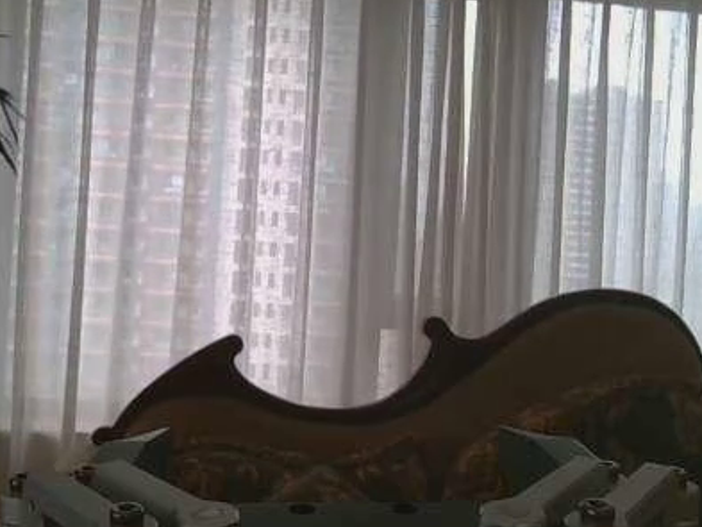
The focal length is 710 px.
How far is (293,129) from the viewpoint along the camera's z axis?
244.3 cm

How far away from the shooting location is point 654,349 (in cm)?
195.2

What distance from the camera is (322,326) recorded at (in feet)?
8.027

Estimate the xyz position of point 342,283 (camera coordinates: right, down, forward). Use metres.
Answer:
(-0.033, 0.068, 2.463)

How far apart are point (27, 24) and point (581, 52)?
1961mm

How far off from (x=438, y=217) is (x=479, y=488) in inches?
45.33

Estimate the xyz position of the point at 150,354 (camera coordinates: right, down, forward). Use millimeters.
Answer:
(-679, 308, 2343)

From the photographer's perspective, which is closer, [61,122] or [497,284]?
[61,122]

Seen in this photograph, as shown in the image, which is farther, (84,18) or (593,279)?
(593,279)

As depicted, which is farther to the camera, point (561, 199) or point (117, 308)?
point (561, 199)

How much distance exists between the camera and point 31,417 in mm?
2276

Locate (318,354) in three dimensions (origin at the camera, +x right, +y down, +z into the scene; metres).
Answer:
(-0.113, 0.316, 2.443)

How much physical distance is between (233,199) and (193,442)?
40.60 inches

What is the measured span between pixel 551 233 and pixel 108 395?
1.670 meters

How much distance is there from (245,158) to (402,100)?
592 mm

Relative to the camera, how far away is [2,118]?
88.56 inches

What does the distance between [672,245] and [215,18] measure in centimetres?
184.6

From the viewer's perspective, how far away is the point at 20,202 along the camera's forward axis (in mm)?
2284

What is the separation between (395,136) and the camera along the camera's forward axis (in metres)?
2.509

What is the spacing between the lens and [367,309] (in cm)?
247.7

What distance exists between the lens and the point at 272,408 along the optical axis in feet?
6.024
